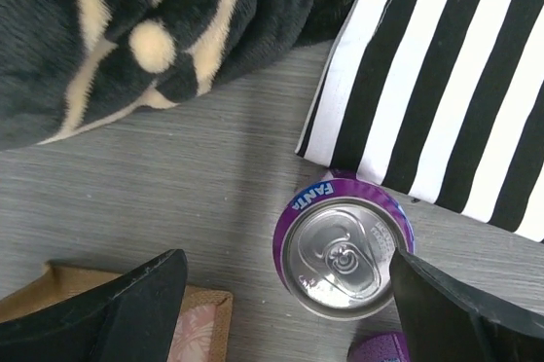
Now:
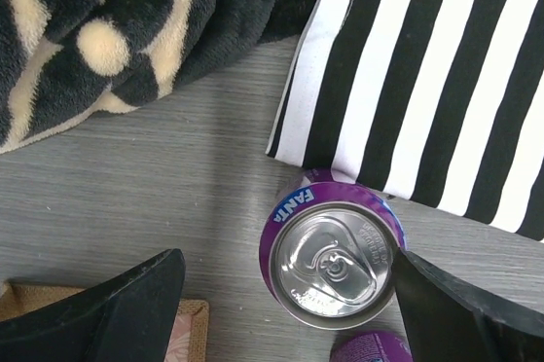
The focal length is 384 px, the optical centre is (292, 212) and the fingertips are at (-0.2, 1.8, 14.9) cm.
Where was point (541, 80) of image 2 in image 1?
out of view
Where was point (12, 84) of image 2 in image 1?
[71, 77]
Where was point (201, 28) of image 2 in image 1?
[242, 31]
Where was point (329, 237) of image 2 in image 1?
[341, 230]
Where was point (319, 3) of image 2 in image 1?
[354, 10]
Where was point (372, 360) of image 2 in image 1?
[389, 359]
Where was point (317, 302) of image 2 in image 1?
[325, 292]
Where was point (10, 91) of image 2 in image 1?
[68, 84]
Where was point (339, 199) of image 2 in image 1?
[354, 195]
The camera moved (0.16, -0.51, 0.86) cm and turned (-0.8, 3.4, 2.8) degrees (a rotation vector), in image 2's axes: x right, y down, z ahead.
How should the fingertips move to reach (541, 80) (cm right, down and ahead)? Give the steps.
Match in image 1: out of view, so can't triangulate
Depth ≈ 24.0 cm
Right of the camera ≈ 15.8 cm
Down from the camera ≈ -8.4 cm
Offset = (right, down, depth) − fingertips = (15.8, -8.4, 24.0) − (-0.2, 1.8, 14.9) = (16.0, -10.2, 9.1) cm
Between the fingers? no
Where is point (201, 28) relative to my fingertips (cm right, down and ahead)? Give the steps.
Match in image 1: (242, 31)
Lens distortion: small
Without the rotation = (242, 31) rotated by (0.8, -3.4, -2.8) degrees = (209, 26)
Disparity in x = 209 − 201 = 8 px, too small to triangulate
Depth ≈ 18.7 cm
Right of the camera ≈ -4.5 cm
Down from the camera ≈ -9.1 cm
Offset = (right, down, depth) − fingertips = (-4.5, -9.1, 18.7) − (-0.2, 1.8, 14.9) = (-4.3, -10.9, 3.8) cm
Between the fingers? no
